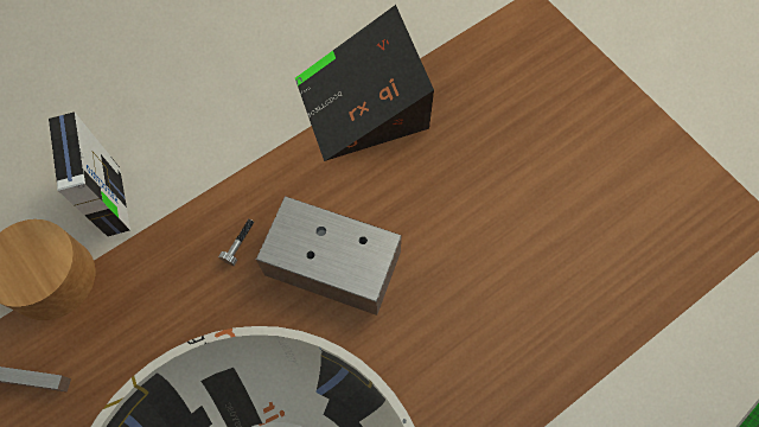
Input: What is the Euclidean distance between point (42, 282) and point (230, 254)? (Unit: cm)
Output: 11.3
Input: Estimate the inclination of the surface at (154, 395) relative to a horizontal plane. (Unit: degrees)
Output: 77
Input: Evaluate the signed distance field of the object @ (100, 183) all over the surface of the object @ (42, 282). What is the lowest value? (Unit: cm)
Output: 1.5
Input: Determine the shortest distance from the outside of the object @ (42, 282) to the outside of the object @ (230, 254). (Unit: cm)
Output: 8.3
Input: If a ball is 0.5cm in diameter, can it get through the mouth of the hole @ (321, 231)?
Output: yes
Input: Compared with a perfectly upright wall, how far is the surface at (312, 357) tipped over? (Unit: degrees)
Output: 13
